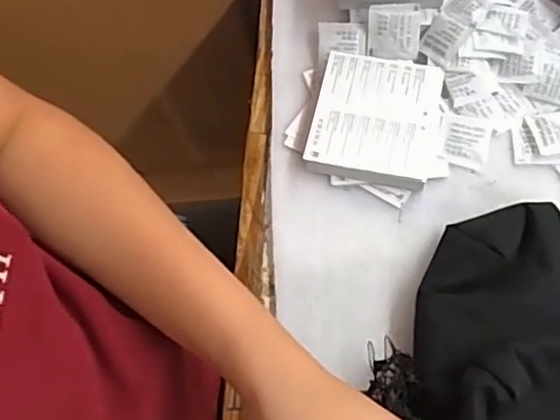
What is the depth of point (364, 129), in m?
0.466
